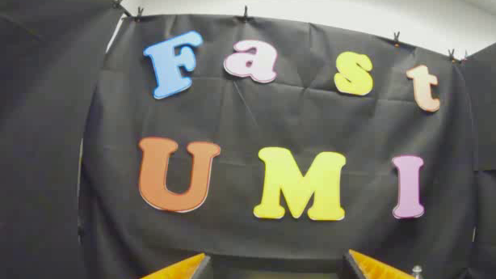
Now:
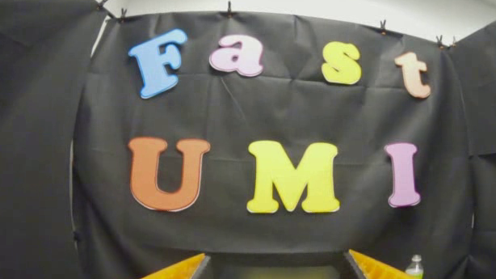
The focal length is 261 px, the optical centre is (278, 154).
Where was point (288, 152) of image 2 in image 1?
[297, 159]
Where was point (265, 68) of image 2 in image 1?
[278, 75]
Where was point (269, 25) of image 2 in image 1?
[284, 32]
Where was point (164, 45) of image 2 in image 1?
[179, 47]
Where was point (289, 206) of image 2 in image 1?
[295, 213]
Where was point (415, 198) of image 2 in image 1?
[419, 210]
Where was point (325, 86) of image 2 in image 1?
[337, 96]
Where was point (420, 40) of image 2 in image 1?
[432, 54]
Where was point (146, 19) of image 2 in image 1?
[162, 19]
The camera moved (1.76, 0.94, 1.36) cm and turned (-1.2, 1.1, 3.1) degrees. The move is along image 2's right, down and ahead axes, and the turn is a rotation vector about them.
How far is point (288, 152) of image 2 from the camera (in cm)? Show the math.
In image 1: (297, 159)
Lens distortion: small
With the camera's turn undone = (297, 159) rotated by (1.2, -1.1, -3.1) degrees = (292, 153)
Shift in x = 292 - 288 = 4 px, too small to triangulate
Depth ~ 100.1 cm
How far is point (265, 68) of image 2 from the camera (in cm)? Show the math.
In image 1: (278, 75)
Lens distortion: too large to triangulate
Depth ~ 106.0 cm
